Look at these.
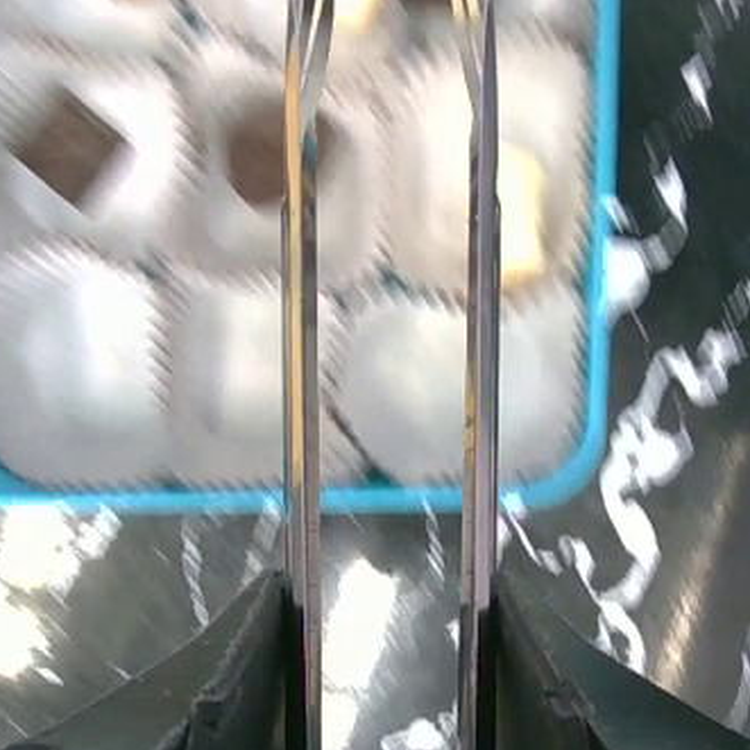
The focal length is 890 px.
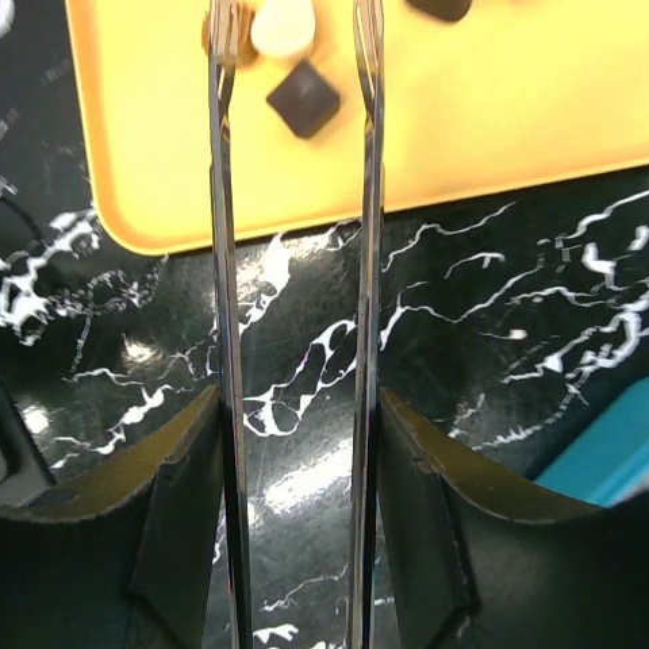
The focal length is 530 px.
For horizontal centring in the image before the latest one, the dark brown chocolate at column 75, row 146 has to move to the right.
